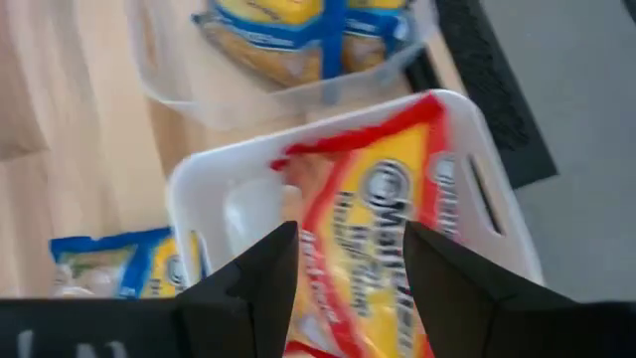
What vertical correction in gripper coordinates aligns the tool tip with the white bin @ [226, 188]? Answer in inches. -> 1.7 inches down
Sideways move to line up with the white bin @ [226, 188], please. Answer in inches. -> 3.5 inches left
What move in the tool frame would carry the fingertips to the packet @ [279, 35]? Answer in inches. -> 1.5 inches left, 2.9 inches up and 5.8 inches forward
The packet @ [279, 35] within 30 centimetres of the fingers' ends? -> yep
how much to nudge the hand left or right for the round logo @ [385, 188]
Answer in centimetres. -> 2.4 centimetres right
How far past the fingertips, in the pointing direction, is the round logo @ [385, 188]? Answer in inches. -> 2.6 inches
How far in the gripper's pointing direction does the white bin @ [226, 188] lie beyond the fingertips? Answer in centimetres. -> 15.3 centimetres
